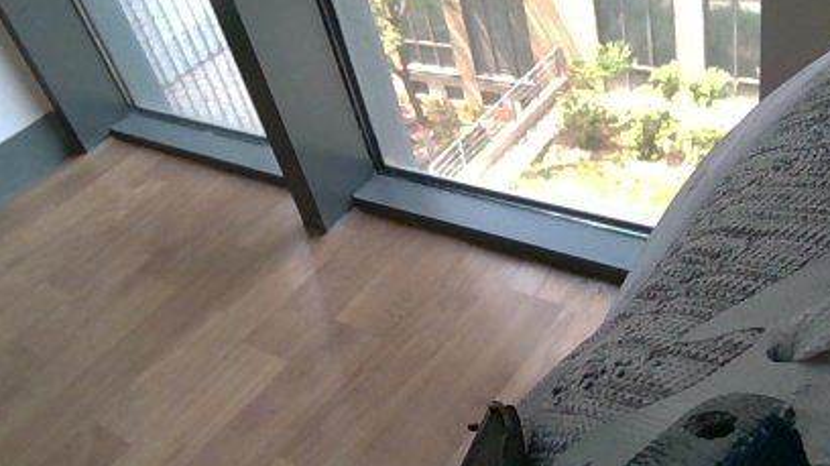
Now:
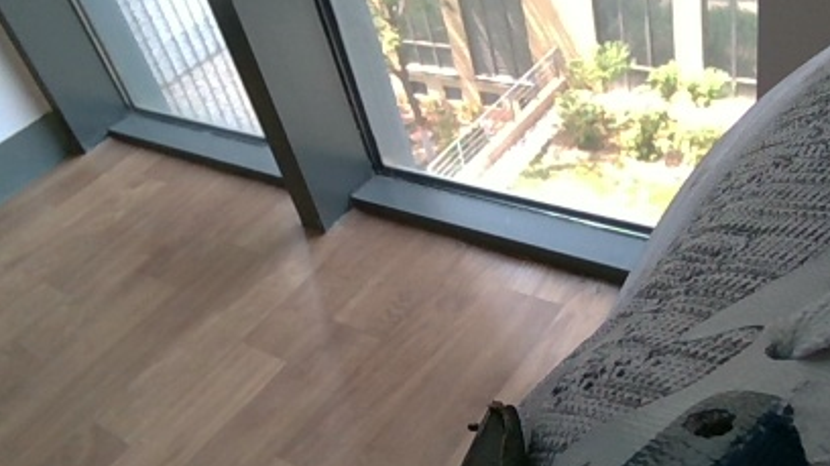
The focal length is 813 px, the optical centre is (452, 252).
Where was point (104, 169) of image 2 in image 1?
[106, 169]
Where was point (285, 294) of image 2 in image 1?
[287, 293]
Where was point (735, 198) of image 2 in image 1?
[735, 201]
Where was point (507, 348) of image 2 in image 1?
[508, 348]
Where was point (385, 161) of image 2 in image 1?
[387, 161]
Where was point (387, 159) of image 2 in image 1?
[389, 159]
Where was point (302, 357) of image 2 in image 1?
[303, 356]
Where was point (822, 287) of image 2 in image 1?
out of view
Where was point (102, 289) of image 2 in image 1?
[104, 289]
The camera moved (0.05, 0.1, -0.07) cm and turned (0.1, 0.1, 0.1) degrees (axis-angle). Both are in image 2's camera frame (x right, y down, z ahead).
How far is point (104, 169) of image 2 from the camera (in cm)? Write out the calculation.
Match in image 1: (106, 169)
Lens distortion: small
With the camera's turn undone = (106, 169) rotated by (-0.1, -0.1, -0.1) degrees = (104, 171)
Disparity in y = 171 - 169 = 2 px, too small to triangulate
Estimated depth ~ 196.2 cm
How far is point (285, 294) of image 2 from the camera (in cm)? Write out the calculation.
Match in image 1: (287, 293)
Lens distortion: small
With the camera's turn undone = (287, 293) rotated by (-0.1, -0.1, -0.1) degrees = (286, 295)
Disparity in x = 286 - 285 = 1 px, too small to triangulate
Estimated depth ~ 138.5 cm
